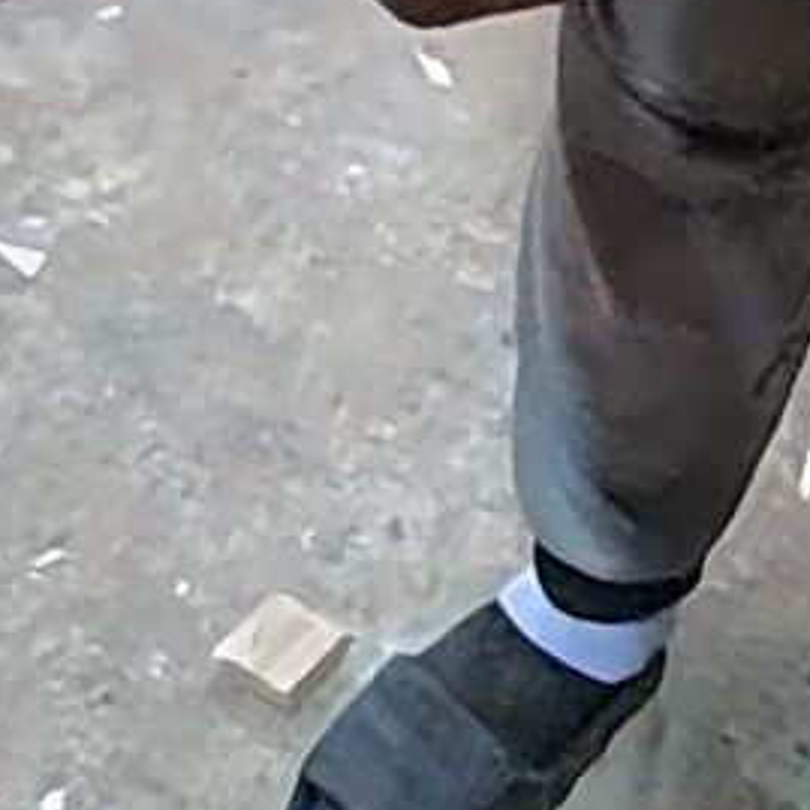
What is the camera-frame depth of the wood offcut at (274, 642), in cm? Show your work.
Edge pixels: (239, 622), (323, 677)
Real span across the view ≈ 5.6 cm
Span in the image = √((323 − 239)² + (677 − 622)²) = 100 px
Focal length ≈ 1730 px
Depth = focal length × real span / span in the image = 1730 × 5.6 / 100 = 96.9 cm
